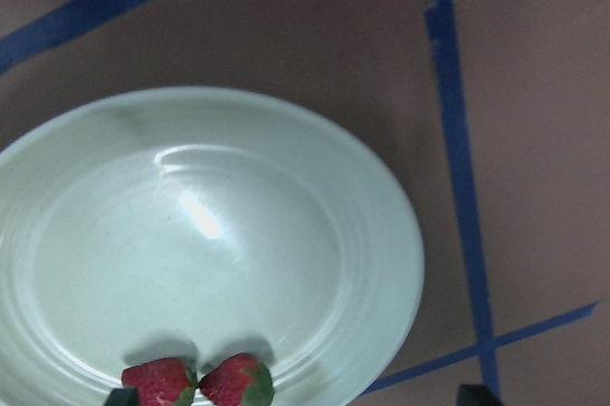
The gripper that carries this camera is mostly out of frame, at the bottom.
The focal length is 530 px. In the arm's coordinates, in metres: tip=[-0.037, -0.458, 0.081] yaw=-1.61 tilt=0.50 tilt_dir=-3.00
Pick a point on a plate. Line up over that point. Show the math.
Plate: at (201, 224)
Spot straight below the gripper: (269, 235)
Error right in the picture ≈ -0.027 m
Error up in the picture ≈ 0.009 m
Picture right, in the arm's axes = (cos(yaw), sin(yaw)) = (cos(-1.61), sin(-1.61)) = (-0.039, -0.999)
Picture up, in the arm's axes = (-sin(yaw), cos(yaw)) = (0.999, -0.039)
Move = error right × picture right + error up × picture up = -0.027 × (-0.039, -0.999) + 0.009 × (0.999, -0.039) = (0.010, 0.027) m
Goal = tip + move = (-0.037, -0.458) + (0.010, 0.027) = (-0.027, -0.431) m
Distance to move = √(0.010² + 0.027²) = 0.029 m
Lined up before the move (within 0.02 m)? 0.029 ≥ 0.02, so no
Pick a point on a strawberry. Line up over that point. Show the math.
Strawberry: at (166, 381)
Spot straight below the gripper: (269, 235)
Error right in the picture ≈ -0.051 m
Error up in the picture ≈ -0.064 m
Picture right, in the arm's axes = (cos(yaw), sin(yaw)) = (cos(-1.61), sin(-1.61)) = (-0.039, -0.999)
Picture up, in the arm's axes = (-sin(yaw), cos(yaw)) = (0.999, -0.039)
Move = error right × picture right + error up × picture up = -0.051 × (-0.039, -0.999) + (-0.064) × (0.999, -0.039) = (-0.062, 0.053) m
Goal = tip + move = (-0.037, -0.458) + (-0.062, 0.053) = (-0.099, -0.405) m
Distance to move = √((-0.062)² + 0.053²) = 0.082 m
Lined up before the move (within 0.02 m)? 0.082 ≥ 0.02, so no
